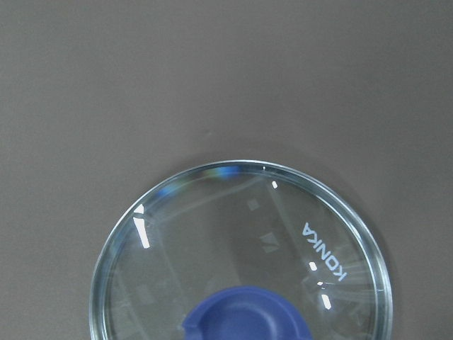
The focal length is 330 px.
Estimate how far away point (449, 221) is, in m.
0.204
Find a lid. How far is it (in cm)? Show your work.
Location: (241, 241)
Endpoints: (102, 250), (380, 250)
Span in the image = 380 - 102 = 278 px
Actual span: about 17.0 cm
Distance from the camera = focal length * actual span / span in the image = 330 * 17.0 / 278 = 20.2 cm
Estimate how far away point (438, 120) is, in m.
0.202
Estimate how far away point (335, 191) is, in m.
0.203
